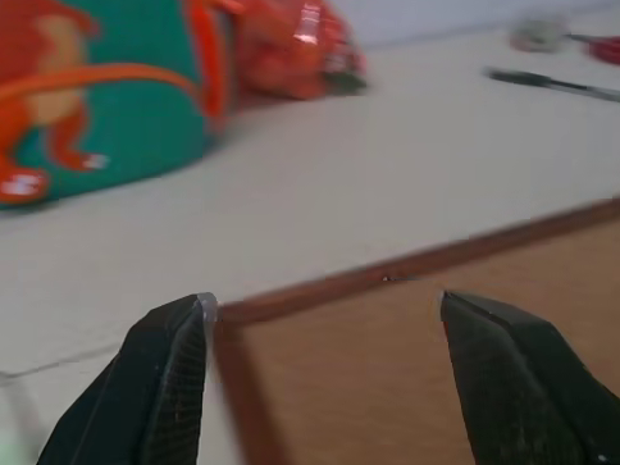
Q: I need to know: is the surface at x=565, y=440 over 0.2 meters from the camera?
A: no
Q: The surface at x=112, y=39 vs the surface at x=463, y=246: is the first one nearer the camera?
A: no
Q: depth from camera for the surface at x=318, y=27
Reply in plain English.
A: I'd say 0.499 meters.
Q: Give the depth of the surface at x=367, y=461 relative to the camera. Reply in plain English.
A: Estimated at 0.188 meters.
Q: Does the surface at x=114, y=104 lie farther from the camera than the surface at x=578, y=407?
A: yes
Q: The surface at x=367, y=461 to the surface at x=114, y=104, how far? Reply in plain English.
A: It's about 0.311 meters.
